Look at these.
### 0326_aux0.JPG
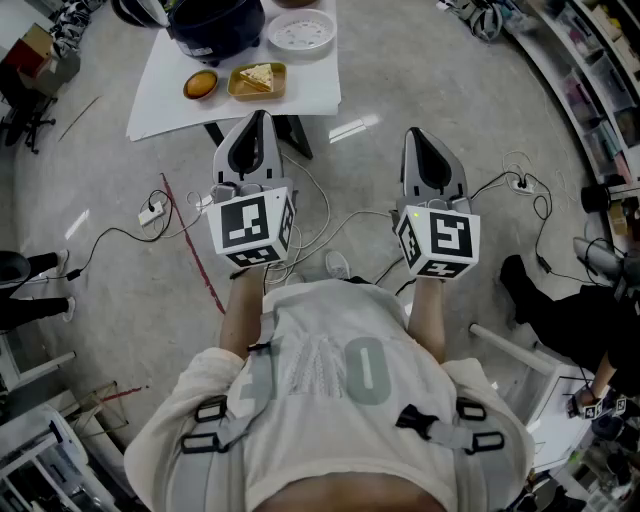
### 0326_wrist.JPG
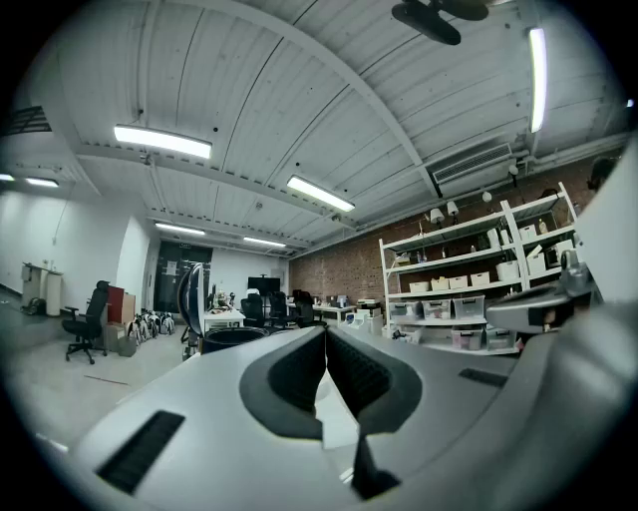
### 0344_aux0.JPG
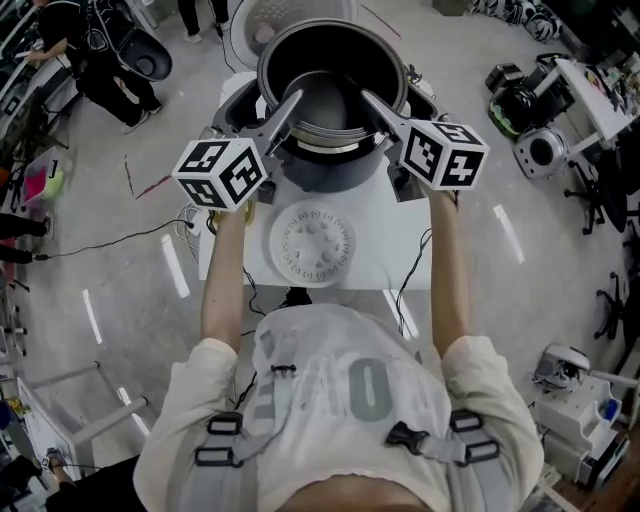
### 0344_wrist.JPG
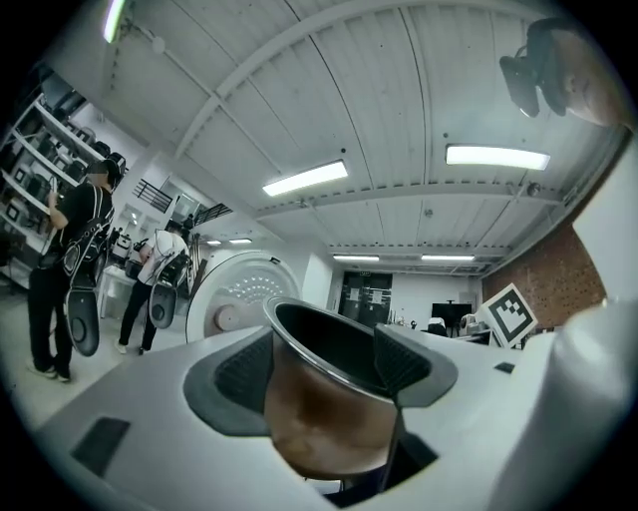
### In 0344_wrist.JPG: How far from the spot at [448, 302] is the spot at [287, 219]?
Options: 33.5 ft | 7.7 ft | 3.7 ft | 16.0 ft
16.0 ft

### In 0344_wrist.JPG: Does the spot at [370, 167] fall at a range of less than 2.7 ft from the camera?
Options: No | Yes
No

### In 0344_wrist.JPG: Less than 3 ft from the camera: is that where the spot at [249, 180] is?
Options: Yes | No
No

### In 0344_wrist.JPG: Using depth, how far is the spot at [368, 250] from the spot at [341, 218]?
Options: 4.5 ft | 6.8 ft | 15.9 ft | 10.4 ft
4.5 ft

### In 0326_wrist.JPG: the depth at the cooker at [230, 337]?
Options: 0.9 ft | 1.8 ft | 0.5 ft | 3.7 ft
1.8 ft

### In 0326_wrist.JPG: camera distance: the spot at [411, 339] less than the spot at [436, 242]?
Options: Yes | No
Yes

